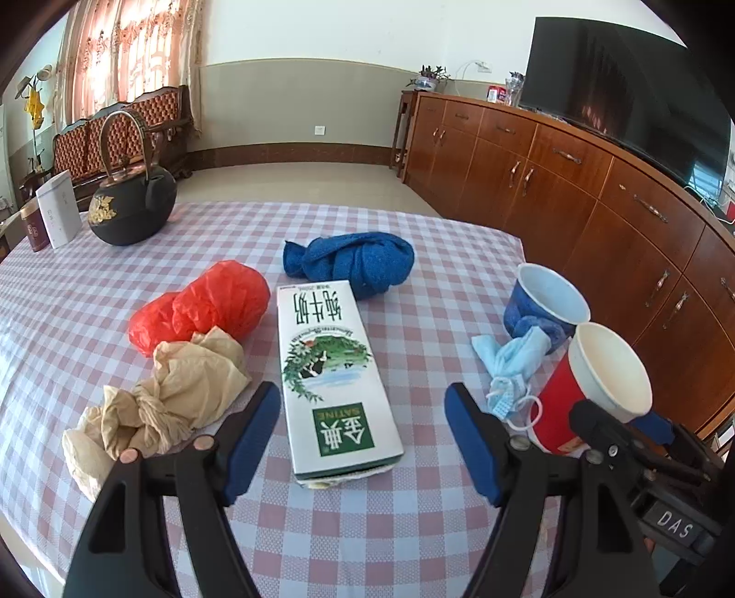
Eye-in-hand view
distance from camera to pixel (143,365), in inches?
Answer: Its depth is about 6.7 inches.
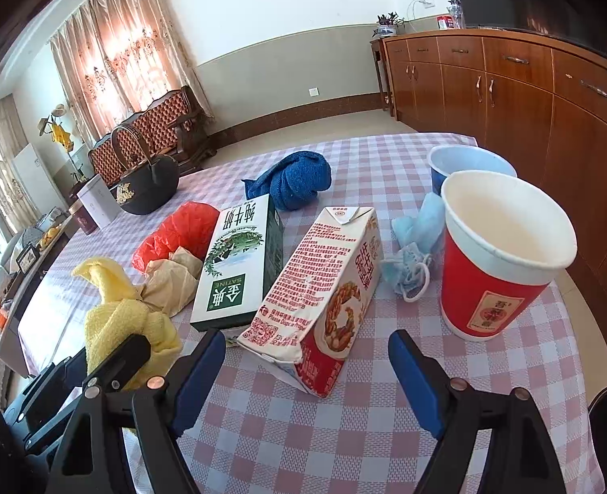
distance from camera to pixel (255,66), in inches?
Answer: Its depth is about 75.3 inches.
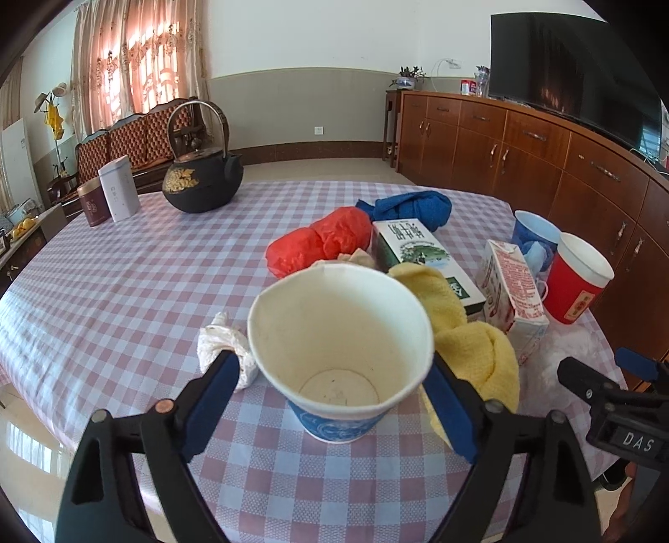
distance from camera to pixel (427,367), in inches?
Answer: Its depth is about 3.1 inches.
